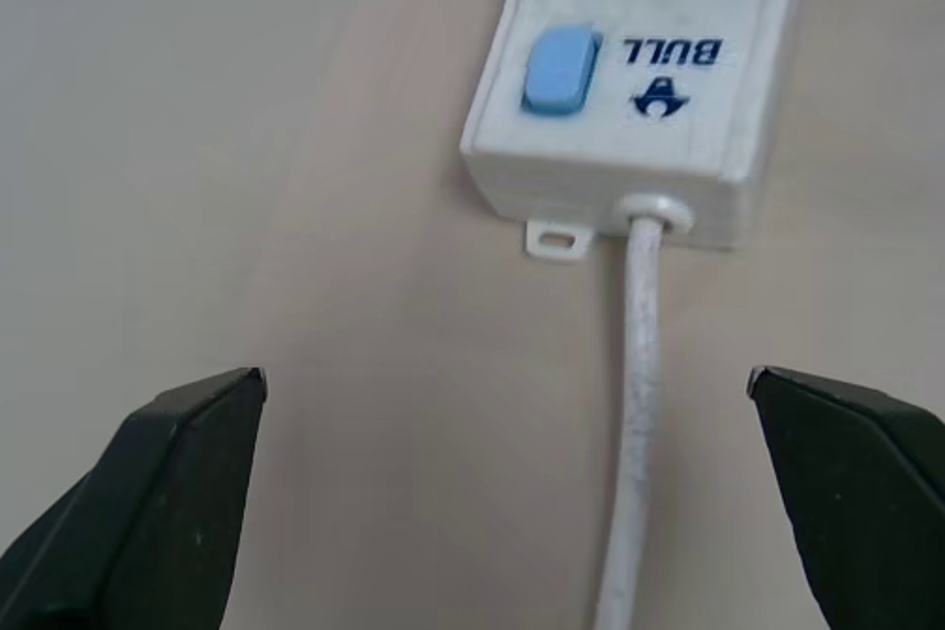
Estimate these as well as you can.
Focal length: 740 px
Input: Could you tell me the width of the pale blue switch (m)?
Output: 0.013
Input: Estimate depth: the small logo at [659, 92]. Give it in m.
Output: 0.141
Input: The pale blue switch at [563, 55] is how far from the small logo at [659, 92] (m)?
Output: 0.021
